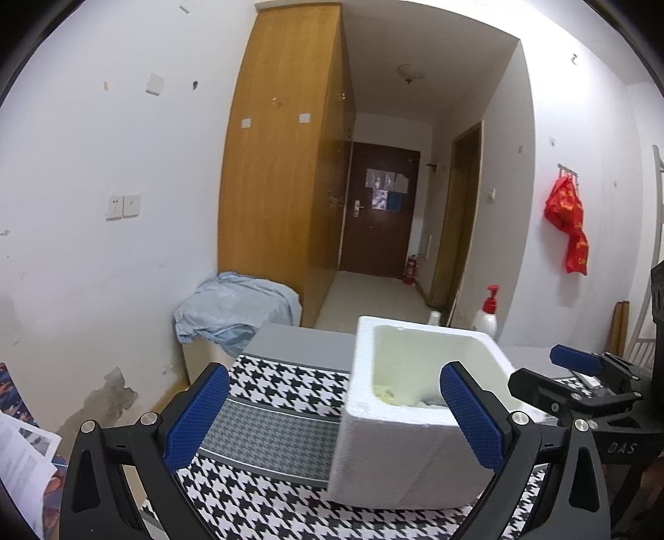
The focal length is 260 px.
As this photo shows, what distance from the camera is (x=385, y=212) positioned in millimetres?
3763

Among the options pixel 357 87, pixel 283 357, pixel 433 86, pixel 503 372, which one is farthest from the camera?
pixel 357 87

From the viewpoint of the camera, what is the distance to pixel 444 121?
2.68 m

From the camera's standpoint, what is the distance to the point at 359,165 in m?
3.58

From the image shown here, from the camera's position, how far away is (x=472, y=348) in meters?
0.29

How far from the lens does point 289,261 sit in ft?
4.87

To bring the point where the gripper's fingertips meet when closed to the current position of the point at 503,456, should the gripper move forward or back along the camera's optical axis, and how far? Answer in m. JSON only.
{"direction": "back", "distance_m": 0.077}

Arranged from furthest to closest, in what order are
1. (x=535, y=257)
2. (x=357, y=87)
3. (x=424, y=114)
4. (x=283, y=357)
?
1. (x=424, y=114)
2. (x=357, y=87)
3. (x=535, y=257)
4. (x=283, y=357)

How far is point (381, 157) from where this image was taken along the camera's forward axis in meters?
3.50

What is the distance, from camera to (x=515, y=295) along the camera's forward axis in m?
1.27

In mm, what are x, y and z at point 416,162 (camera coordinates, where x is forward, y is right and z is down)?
(3458, 1281, -1951)

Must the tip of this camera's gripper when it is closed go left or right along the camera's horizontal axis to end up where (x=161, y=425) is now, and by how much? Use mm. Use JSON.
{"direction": "left", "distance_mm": 56}

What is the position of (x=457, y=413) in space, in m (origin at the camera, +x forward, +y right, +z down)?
(0.089, 0.052, 0.052)

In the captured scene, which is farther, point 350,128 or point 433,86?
point 350,128

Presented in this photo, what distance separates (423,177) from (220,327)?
3628mm

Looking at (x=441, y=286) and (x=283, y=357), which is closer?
(x=283, y=357)

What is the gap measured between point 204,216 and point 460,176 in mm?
2569

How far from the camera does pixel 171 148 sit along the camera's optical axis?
861mm

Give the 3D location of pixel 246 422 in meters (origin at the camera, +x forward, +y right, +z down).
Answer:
(0.318, -0.126, 0.193)

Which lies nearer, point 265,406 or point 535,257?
point 265,406

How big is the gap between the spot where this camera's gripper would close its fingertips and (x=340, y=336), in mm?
475

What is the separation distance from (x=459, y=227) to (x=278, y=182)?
2.14 meters

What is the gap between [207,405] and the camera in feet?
0.28

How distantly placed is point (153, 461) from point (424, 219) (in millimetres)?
4008

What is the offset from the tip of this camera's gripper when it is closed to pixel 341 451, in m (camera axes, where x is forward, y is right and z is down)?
(0.044, 0.007, 0.095)

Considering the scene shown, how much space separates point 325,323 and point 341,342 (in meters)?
1.76

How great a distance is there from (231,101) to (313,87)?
524mm
